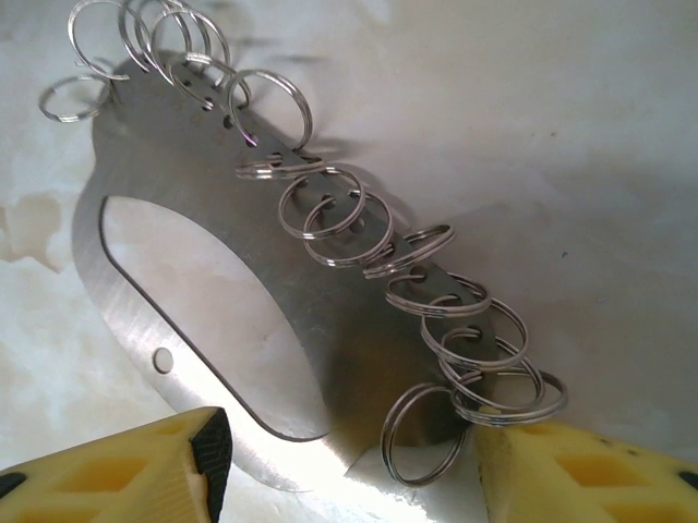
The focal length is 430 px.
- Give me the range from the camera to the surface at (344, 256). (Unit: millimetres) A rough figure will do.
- 111mm.
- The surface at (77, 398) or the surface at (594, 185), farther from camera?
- The surface at (77, 398).
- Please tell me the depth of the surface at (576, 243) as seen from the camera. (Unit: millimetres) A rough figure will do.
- 93mm.
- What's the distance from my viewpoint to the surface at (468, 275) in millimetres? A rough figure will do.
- 101mm.
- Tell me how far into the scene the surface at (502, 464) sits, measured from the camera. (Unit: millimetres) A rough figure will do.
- 77mm.
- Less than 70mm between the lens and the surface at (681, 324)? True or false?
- False.
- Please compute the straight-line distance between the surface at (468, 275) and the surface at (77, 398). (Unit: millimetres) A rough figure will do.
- 133mm.
